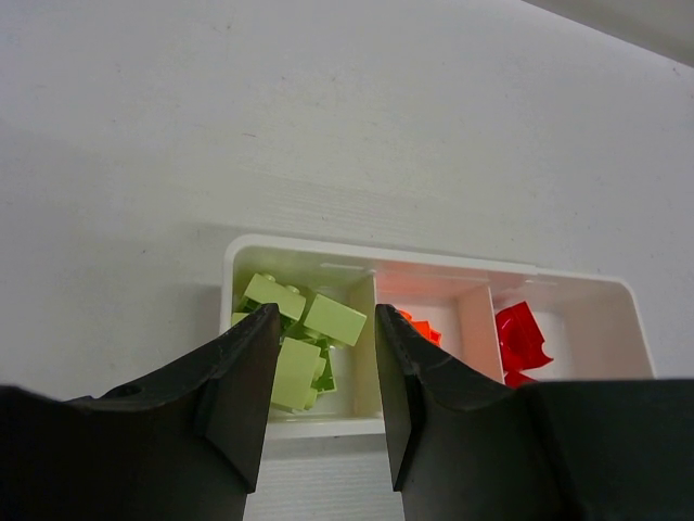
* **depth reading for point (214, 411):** 3.0 inches
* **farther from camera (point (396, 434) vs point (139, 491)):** point (396, 434)
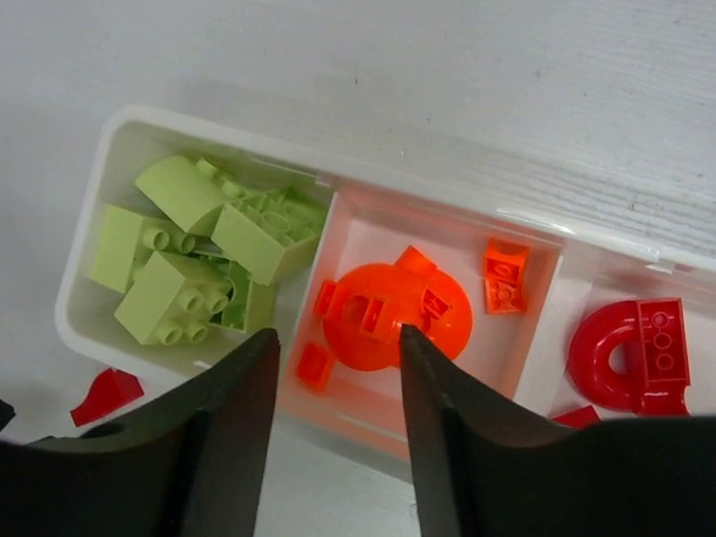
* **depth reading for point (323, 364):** 8.1 inches
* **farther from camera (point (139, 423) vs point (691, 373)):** point (691, 373)
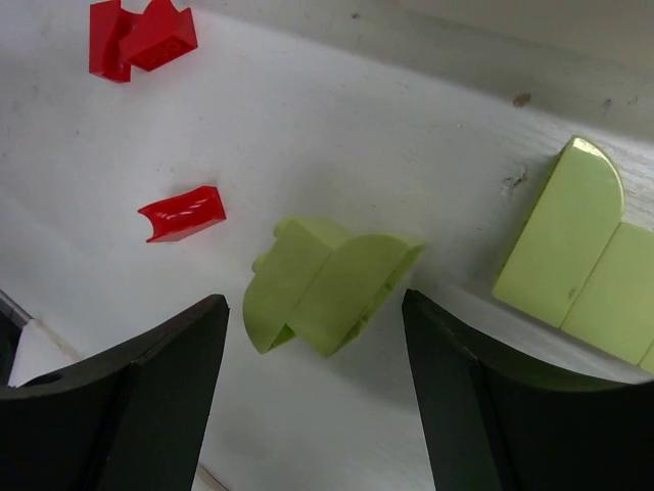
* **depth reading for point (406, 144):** 5.9 inches
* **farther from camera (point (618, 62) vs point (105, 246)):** point (105, 246)
